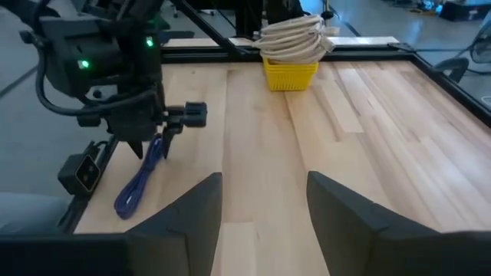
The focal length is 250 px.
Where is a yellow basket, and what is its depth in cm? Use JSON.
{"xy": [288, 77], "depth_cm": 56.3}
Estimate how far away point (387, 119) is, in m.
0.52
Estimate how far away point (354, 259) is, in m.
0.07
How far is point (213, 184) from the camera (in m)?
0.09
